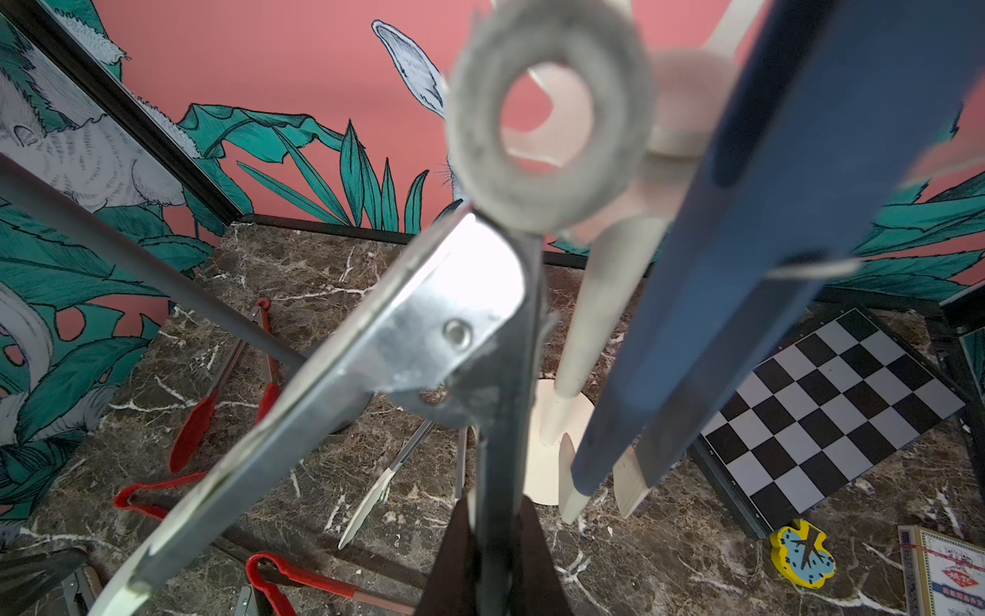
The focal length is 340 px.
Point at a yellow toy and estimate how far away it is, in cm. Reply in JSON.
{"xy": [802, 559], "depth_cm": 33.9}
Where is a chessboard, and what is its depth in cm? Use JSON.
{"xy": [846, 394], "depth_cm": 38.7}
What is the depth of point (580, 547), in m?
0.378
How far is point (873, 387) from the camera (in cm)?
38.6
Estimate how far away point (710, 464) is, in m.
0.375
